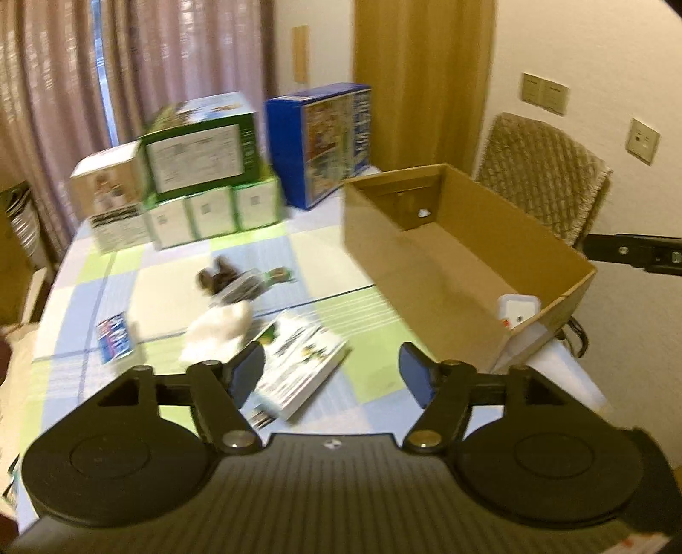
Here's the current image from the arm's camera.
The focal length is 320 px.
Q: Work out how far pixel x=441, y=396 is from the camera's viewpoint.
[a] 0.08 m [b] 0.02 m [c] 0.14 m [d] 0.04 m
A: [a] 0.08 m
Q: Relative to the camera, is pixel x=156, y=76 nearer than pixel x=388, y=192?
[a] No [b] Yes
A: [a] No
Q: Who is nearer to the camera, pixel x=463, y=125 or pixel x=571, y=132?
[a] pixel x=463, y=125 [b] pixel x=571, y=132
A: [b] pixel x=571, y=132
